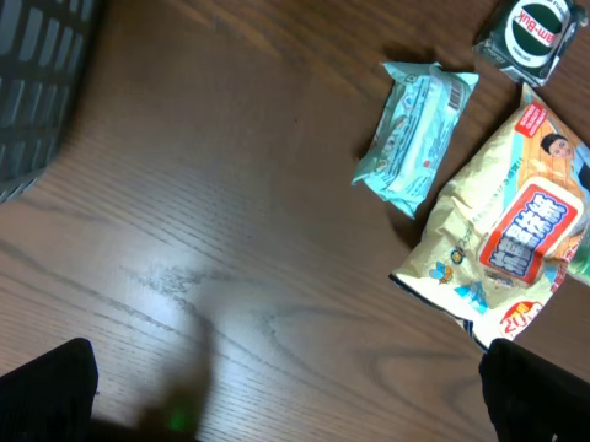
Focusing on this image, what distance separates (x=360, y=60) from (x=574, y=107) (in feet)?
0.646

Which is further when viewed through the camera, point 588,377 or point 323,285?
point 588,377

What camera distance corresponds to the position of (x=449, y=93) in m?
0.310

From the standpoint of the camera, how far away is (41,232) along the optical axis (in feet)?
1.096

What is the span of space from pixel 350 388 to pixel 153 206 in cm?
25.9

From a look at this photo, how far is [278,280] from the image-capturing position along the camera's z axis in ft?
1.197

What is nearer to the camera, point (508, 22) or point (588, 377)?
point (508, 22)

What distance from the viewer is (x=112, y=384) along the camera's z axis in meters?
0.372

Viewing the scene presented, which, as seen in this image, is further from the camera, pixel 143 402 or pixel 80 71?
pixel 143 402

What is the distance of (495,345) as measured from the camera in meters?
0.092

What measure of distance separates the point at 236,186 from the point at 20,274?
8.07 inches

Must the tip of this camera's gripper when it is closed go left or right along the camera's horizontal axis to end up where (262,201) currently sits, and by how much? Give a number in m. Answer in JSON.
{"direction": "left", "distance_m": 0.025}

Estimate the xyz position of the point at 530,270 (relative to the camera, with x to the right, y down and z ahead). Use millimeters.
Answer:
(184, 39, 315)

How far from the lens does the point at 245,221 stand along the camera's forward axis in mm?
349

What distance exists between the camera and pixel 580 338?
410 mm

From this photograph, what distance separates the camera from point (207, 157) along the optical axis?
33.4 centimetres

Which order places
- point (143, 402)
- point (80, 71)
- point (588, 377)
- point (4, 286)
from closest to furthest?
point (80, 71), point (4, 286), point (143, 402), point (588, 377)

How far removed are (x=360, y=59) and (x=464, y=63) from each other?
0.291 ft

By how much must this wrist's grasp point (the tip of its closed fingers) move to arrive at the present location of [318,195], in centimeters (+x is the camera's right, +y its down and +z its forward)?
(2.4, -5.6, 25.5)

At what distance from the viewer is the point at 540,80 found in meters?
0.321

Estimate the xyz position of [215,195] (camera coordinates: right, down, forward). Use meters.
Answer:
(-0.068, -0.022, 0.342)

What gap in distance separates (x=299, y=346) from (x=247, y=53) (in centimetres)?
26.6

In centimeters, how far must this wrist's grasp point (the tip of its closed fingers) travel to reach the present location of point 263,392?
32.5

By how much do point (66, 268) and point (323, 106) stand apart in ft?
0.862

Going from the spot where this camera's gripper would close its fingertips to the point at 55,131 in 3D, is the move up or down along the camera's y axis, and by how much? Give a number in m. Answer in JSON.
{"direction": "up", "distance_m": 0.097}

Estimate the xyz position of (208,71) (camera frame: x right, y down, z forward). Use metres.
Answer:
(-0.070, -0.120, 0.319)

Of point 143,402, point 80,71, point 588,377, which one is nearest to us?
point 80,71
